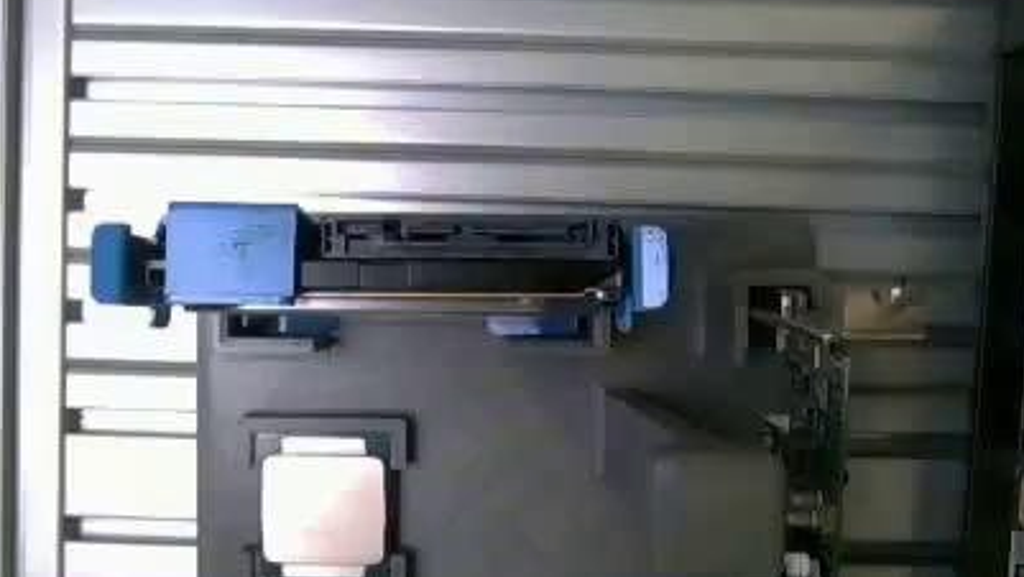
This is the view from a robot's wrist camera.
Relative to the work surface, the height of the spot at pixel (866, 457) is 0.00 m.
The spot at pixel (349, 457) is 0.02 m above the work surface.
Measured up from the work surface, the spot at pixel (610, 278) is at 0.16 m.
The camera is 0.36 m above the work surface.
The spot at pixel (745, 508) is 0.15 m above the work surface.
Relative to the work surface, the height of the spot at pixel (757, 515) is 0.15 m.
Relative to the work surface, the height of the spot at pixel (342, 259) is 0.16 m.
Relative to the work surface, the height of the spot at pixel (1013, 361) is 0.02 m.
